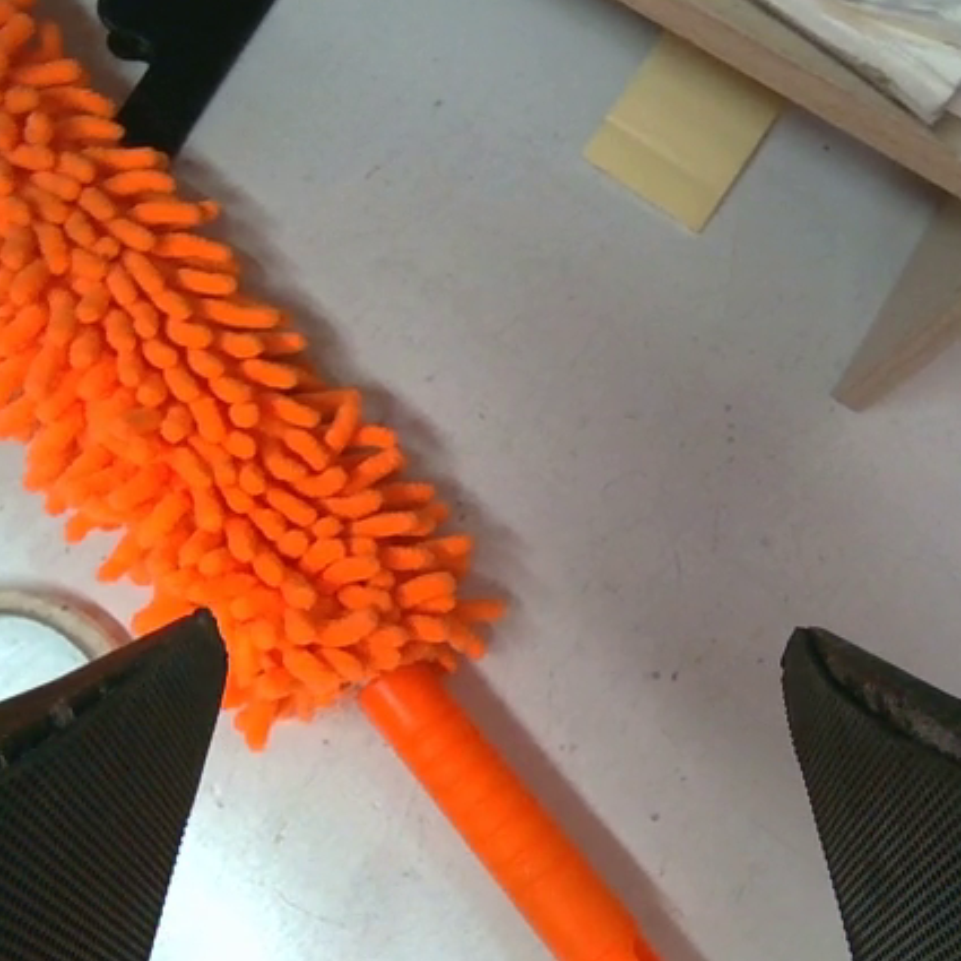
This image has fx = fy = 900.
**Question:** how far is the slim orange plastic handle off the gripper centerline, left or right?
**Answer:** Right by 2.0 cm

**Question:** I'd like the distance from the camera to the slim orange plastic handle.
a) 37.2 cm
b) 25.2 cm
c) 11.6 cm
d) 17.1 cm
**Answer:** b

